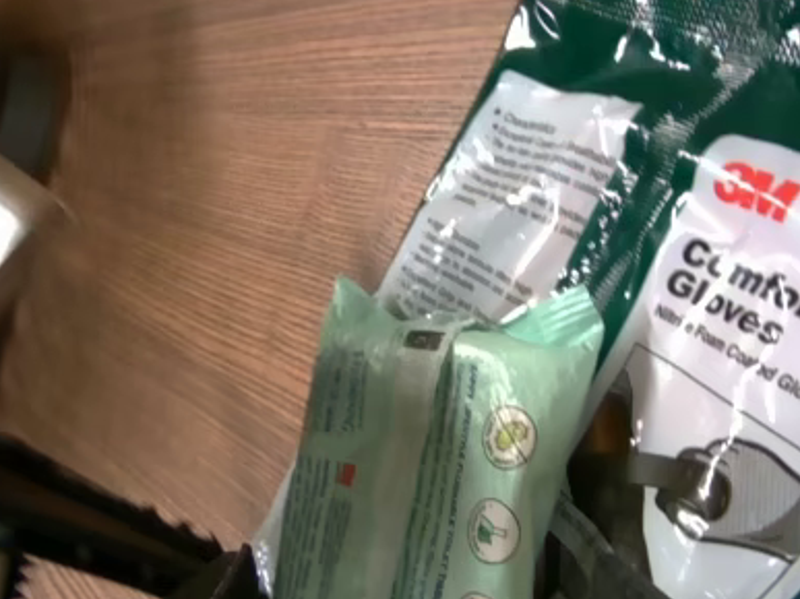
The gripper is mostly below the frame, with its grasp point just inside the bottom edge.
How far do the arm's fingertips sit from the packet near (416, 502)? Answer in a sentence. Measured from the fingertips, the packet near (416, 502) is 0.047 m away.
